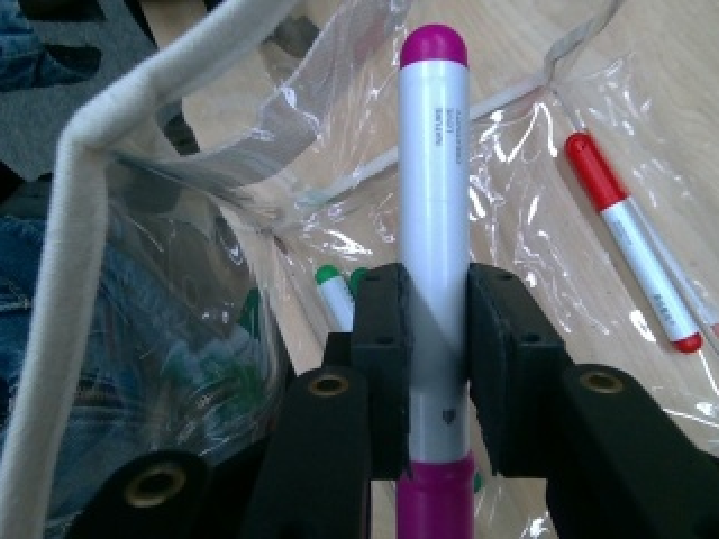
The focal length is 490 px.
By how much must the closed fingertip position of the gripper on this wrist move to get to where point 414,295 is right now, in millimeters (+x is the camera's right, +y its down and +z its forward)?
(-4, -1, 2)

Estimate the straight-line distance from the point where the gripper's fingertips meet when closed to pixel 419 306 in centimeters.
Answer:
0.3

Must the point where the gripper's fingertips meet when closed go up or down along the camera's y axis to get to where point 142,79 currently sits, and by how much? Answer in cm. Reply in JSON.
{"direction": "up", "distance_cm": 3.9}

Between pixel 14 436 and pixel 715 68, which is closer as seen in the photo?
pixel 14 436

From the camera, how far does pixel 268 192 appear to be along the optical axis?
0.303m

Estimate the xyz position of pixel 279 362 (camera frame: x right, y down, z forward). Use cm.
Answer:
(-4.7, 5.6, 29.6)

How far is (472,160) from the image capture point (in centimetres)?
28.9

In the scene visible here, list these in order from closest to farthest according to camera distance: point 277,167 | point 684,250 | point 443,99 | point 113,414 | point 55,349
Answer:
1. point 55,349
2. point 443,99
3. point 277,167
4. point 113,414
5. point 684,250

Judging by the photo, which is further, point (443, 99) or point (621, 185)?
point (621, 185)

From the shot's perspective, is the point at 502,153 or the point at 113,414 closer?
the point at 113,414

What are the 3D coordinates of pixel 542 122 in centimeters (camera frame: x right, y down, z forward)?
(11.1, -8.9, 28.7)

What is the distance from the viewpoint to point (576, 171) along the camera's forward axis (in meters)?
0.279

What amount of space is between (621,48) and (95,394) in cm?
35.1

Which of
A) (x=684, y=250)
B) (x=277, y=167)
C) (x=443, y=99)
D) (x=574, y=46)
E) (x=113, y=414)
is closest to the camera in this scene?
(x=443, y=99)

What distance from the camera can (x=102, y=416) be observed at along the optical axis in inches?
9.47

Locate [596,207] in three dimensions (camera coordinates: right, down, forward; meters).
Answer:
(0.135, -0.035, 0.269)

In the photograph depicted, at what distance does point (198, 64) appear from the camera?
0.300 feet

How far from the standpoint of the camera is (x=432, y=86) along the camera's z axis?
11.5cm

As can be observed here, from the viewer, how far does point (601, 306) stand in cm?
26.8

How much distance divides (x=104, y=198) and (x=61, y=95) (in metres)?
1.273

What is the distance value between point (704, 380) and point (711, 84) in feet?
0.579

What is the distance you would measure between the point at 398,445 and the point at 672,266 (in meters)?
0.258

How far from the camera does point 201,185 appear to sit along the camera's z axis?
139 millimetres

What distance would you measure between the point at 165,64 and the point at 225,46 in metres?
0.012

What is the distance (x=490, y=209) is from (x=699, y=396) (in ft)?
0.506

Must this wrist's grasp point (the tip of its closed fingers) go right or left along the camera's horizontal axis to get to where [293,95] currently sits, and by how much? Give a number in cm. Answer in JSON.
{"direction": "left", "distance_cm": 3.4}

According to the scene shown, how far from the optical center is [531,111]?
28.9cm
